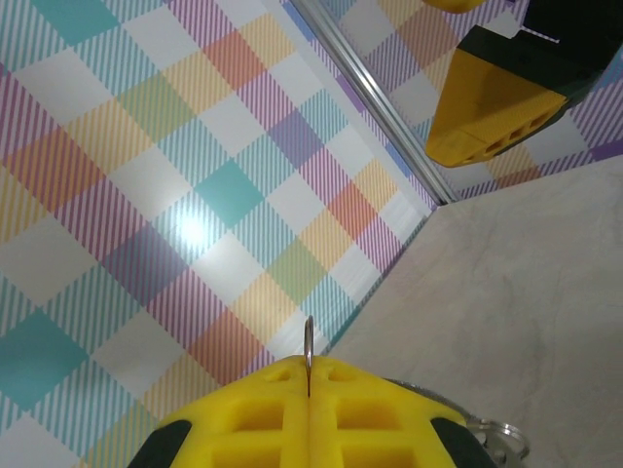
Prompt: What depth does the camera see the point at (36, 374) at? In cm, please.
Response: Roughly 47.1 cm.

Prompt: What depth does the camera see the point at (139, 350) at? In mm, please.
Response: Roughly 531 mm.

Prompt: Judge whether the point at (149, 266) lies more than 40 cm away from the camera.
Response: Yes.

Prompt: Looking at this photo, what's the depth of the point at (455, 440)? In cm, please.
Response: Roughly 5.8 cm.

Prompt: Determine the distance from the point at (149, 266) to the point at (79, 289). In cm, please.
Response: Roughly 9.3 cm.

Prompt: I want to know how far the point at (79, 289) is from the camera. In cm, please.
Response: Roughly 51.1 cm.

